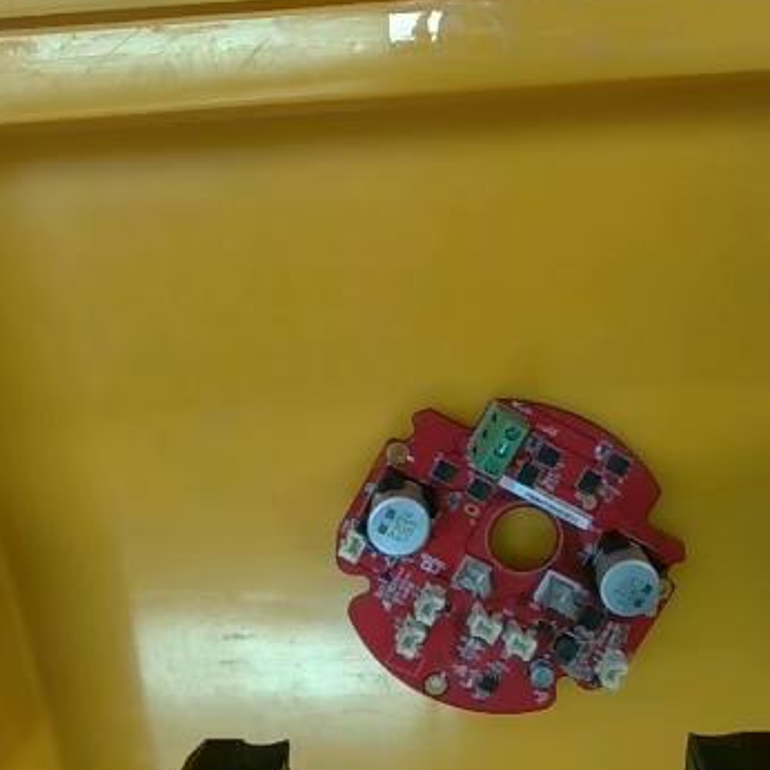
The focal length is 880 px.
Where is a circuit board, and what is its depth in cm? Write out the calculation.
Position in the image: (510, 555)
Opposite edges: (368, 481), (644, 635)
Span in the image = sqrt((644 - 368)^2 + (635 - 481)^2) = 316 px
Physical span: about 8.8 cm
Depth = focal length * physical span / span in the image = 880 * 8.8 / 316 = 24.5 cm
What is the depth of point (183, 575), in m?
0.253
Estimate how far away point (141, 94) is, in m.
0.149
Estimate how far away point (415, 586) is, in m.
0.238
